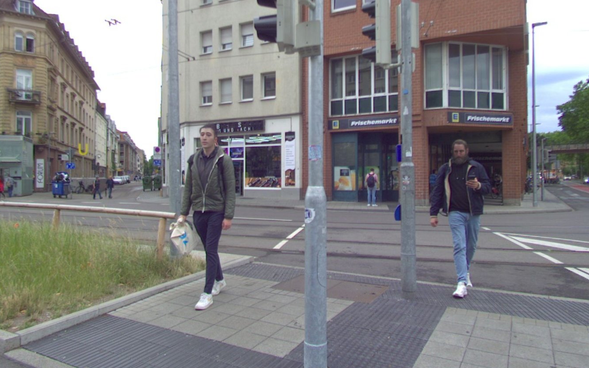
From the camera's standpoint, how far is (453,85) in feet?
67.6

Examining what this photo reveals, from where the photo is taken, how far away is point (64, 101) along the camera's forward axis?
47791mm

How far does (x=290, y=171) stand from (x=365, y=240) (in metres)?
13.5

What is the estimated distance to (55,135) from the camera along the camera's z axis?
4244 cm

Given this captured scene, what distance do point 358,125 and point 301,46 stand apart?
1890cm

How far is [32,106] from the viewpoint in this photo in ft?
122

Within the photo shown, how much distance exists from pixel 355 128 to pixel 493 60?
7.10 m

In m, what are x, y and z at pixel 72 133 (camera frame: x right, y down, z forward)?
(-27.30, -6.01, 52.12)

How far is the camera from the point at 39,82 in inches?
1483

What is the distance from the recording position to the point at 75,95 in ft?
177

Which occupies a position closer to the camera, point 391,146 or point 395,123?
point 395,123

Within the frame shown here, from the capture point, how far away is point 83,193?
38777 mm

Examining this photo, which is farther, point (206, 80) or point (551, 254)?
point (206, 80)

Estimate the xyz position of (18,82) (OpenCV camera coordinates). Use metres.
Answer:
(-24.59, -8.80, 37.13)

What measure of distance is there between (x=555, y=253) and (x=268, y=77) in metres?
20.5

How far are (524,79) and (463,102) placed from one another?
3652 millimetres

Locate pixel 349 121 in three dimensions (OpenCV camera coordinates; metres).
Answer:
(2.73, -3.03, 22.05)

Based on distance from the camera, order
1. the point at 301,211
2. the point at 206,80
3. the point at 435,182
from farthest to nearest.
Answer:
the point at 206,80 > the point at 301,211 > the point at 435,182

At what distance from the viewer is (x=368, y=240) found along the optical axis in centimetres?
988

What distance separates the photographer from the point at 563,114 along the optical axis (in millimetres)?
82460

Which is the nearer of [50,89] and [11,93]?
[11,93]

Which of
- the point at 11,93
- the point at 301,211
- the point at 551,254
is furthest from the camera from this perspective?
the point at 11,93

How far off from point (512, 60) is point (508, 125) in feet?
11.0
